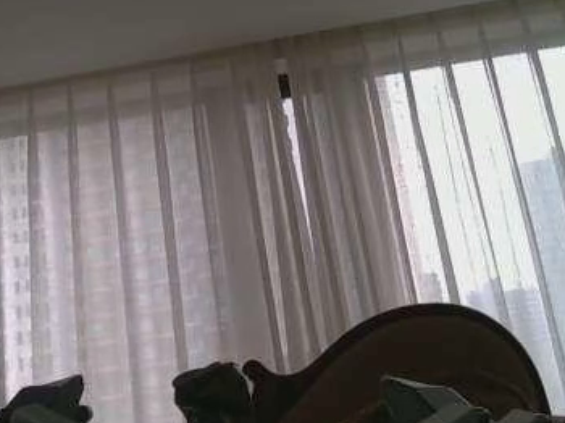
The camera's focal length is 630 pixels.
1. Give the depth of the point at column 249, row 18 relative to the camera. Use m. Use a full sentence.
The depth of the point at column 249, row 18 is 2.45 m.
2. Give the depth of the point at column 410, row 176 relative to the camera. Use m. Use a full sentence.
The depth of the point at column 410, row 176 is 2.71 m.
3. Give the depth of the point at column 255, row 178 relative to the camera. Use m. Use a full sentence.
The depth of the point at column 255, row 178 is 2.70 m.
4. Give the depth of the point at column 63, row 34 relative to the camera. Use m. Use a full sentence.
The depth of the point at column 63, row 34 is 2.32 m.
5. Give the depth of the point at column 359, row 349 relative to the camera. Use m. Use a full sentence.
The depth of the point at column 359, row 349 is 1.87 m.
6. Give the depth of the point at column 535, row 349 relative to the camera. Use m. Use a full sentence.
The depth of the point at column 535, row 349 is 2.49 m.
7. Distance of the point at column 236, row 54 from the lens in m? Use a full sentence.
From the lens, the point at column 236, row 54 is about 2.86 m away.
